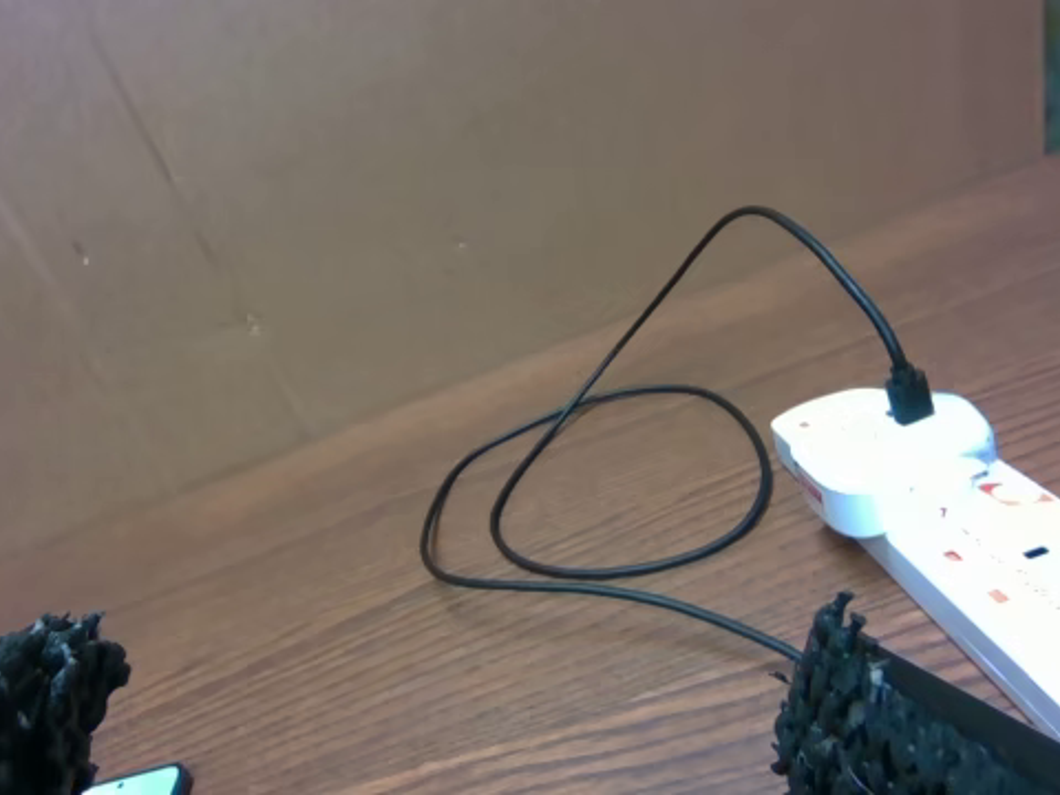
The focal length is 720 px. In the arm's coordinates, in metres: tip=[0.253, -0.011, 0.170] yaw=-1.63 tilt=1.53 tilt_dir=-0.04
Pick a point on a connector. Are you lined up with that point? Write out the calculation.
Connector: pixel (908, 387)
Going straight down, the gripper lands: below the image
Offset right in the image ≈ 0.145 m
Offset up in the image ≈ 0.181 m
Image right, in the arm's axes = (cos(yaw), sin(yaw)) = (cos(-1.63), sin(-1.63)) = (-0.059, -0.998)
Image up, in the arm's axes = (-sin(yaw), cos(yaw)) = (0.998, -0.059)
Move = offset right · image right + offset up · image up = 0.145 · (-0.059, -0.998) + 0.181 · (0.998, -0.059) = (0.172, -0.155) m
New position = tip + move = (0.253, -0.011) + (0.172, -0.155) = (0.425, -0.166) m
Distance to move = √(0.172² + (-0.155)²) = 0.232 m
Lined up (within 0.02 m)? 0.232 ≥ 0.02, so no
